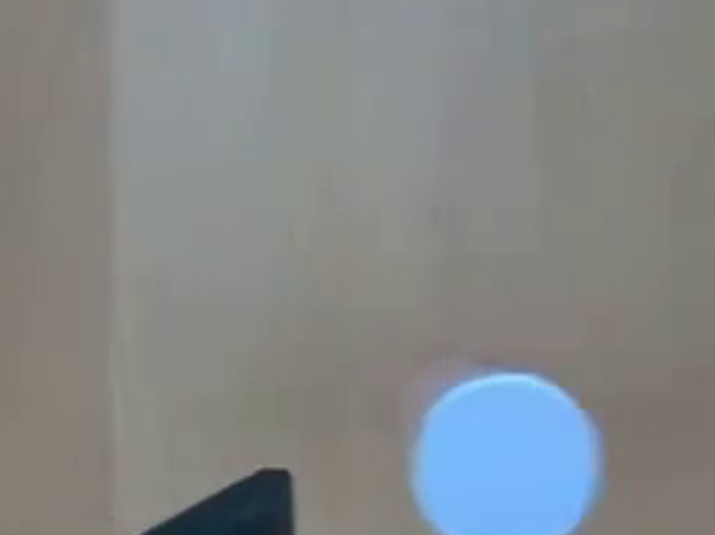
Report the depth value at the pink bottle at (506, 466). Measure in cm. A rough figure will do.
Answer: 13 centimetres from the camera.
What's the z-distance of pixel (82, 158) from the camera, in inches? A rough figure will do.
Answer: Somewhere near 8 inches.
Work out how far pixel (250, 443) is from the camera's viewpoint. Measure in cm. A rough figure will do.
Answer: I'd say 19 centimetres.
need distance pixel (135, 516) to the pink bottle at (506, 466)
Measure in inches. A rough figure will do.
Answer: About 4 inches.
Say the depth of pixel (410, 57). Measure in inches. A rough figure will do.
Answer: 8 inches from the camera.
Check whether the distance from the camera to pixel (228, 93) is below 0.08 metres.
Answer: No
